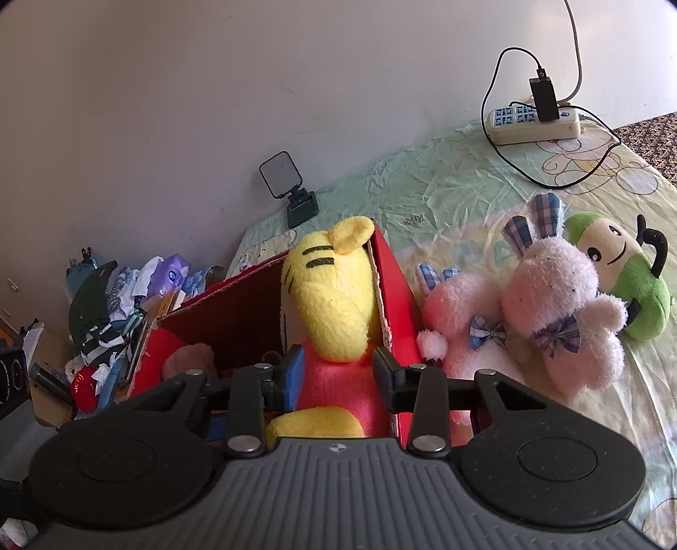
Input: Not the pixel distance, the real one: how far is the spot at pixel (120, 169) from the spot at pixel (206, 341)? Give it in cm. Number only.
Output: 59.7
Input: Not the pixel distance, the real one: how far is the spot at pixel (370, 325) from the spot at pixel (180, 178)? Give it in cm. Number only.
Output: 67.4
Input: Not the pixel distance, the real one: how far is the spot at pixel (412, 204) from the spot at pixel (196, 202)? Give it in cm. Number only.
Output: 52.1
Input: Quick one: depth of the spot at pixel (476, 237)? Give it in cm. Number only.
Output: 36.2
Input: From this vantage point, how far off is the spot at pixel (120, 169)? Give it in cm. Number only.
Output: 62.8
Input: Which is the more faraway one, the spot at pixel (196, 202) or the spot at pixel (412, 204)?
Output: spot at pixel (196, 202)
